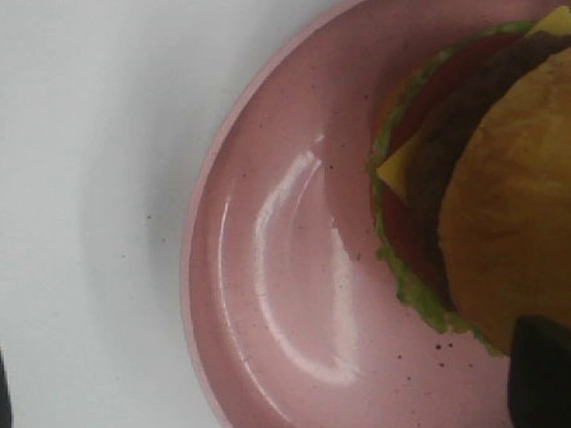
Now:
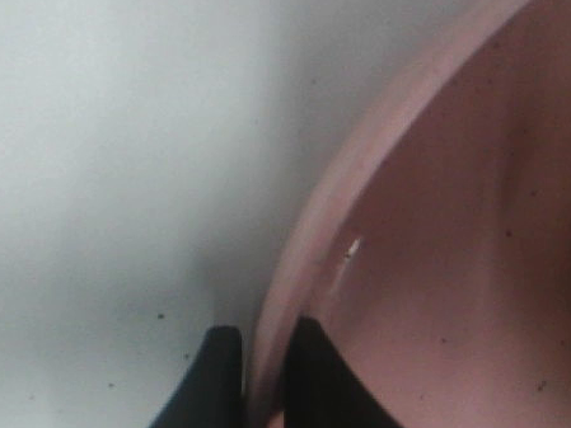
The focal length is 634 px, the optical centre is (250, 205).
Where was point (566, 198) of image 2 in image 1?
[355, 152]
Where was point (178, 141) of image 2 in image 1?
[156, 125]
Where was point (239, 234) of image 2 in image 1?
[189, 174]
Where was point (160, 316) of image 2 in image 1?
[149, 219]
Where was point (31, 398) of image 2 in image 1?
[82, 263]
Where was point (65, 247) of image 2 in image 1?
[100, 180]
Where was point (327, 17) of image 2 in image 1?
[227, 64]
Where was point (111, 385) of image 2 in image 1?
[123, 257]
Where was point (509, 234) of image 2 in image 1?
[327, 170]
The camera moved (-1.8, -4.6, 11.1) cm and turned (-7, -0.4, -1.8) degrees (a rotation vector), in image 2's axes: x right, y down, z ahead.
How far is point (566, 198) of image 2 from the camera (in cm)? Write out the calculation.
In image 1: (355, 152)
Lens distortion: small
With the camera's turn undone = (355, 152) rotated by (7, 0.4, 1.8) degrees = (364, 76)
Parallax in x = 364 - 566 = -202 px
Pixels from centre = 364 - 250 = 114 px
Depth = (focal length * move right - pixels from centre * move ahead) / parallax = (634 * (-1.8) - 114 * 11.1) / (-202) = (-1141.2 - 1265.4) / (-202) = -2406.6 / (-202) = 11.9 cm
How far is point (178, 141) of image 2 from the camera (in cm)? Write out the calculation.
In image 1: (156, 125)
Lens distortion: small
With the camera's turn undone = (156, 125) rotated by (7, 0.4, 1.8) degrees = (162, 42)
Parallax in y = 42 - 141 = -99 px
Pixels from centre = 42 - 205 = -163 px
Depth = (focal length * move down - pixels from centre * move ahead) / parallax = (634 * (-4.6) - (-163) * 11.1) / (-99) = (-2916.4 - (-1809.3)) / (-99) = -1107.1 / (-99) = 11.2 cm
